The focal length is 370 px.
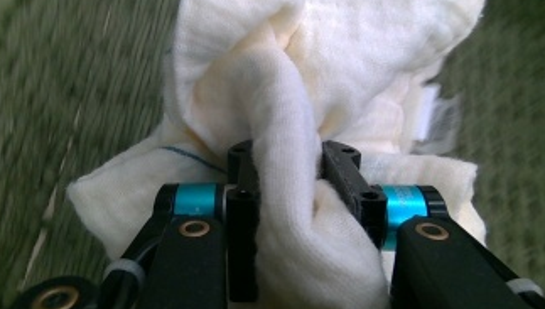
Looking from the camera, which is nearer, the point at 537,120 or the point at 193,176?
the point at 193,176

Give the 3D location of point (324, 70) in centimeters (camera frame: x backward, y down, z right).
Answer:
(-12.8, -2.9, 1.8)

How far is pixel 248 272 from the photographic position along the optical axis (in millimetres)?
84

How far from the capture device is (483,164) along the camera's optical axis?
18.1cm

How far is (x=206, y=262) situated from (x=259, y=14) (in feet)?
0.256

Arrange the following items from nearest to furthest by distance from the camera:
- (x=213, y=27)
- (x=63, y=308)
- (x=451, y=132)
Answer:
(x=63, y=308) → (x=213, y=27) → (x=451, y=132)

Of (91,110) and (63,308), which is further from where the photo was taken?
(91,110)

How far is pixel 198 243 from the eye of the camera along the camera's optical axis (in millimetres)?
67

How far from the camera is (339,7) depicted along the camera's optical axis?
5.59 inches

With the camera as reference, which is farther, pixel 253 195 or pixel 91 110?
pixel 91 110

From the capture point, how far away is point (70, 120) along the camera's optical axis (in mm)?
153

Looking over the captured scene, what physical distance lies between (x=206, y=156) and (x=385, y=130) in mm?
78

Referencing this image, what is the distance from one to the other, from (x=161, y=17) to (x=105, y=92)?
47mm

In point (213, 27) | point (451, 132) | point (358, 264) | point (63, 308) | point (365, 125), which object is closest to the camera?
point (63, 308)

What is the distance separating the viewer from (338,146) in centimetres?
11.8

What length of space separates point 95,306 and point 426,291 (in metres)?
0.053

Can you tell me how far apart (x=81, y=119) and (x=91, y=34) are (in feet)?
0.140

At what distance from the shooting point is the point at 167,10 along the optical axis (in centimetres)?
17.9

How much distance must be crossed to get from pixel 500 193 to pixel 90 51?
0.665 feet

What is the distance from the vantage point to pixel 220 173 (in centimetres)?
12.3

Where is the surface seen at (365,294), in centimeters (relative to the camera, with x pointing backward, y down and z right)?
(-7.3, 2.8, 1.8)

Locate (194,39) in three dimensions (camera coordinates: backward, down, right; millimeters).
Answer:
(-111, -35, -24)

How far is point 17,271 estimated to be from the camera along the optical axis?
0.437 ft
